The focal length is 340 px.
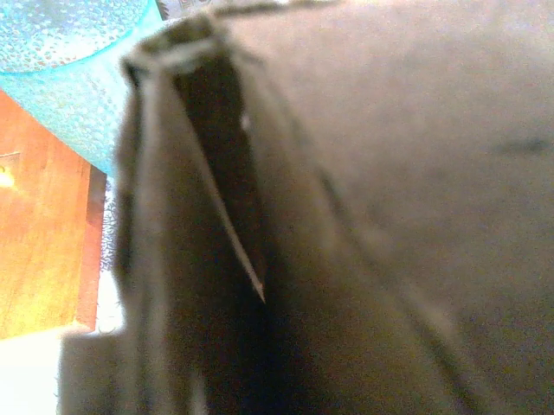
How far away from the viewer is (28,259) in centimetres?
17.3

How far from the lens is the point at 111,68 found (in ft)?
0.424

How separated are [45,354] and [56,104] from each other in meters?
0.122

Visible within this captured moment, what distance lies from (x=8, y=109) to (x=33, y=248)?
12.3 cm

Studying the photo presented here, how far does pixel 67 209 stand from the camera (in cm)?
18.7

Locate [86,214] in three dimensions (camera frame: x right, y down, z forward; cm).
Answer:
(-10.7, 0.4, 18.4)

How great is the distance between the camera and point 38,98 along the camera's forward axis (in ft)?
0.424

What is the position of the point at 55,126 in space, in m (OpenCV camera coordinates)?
(-0.099, -0.036, 0.147)

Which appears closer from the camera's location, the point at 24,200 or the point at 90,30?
the point at 90,30

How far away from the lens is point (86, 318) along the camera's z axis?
165mm

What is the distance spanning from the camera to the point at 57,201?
19.0 centimetres

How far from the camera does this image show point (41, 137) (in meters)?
0.217

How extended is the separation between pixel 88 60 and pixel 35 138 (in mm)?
131

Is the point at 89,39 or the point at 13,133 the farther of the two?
the point at 13,133

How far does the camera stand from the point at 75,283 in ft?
0.537

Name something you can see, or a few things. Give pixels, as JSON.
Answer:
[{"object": "doubled cardboard wall", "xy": [164, 225]}]

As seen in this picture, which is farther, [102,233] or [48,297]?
[102,233]

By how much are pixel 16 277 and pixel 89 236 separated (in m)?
0.038
